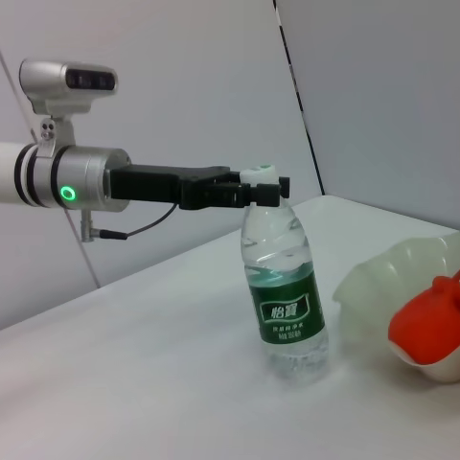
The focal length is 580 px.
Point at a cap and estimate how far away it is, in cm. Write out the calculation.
Position in the image: (262, 174)
Edges: (240, 177), (277, 174)
Span in pixels = √((277 - 240)² + (177 - 174)²) = 37 px
Actual span ≈ 3.1 cm
Distance = focal length · actual span / span in pixels = 580 · 3.1 / 37 = 48.6 cm
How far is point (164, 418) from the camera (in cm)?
52.7
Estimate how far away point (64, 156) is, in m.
0.488
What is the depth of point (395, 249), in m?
0.598
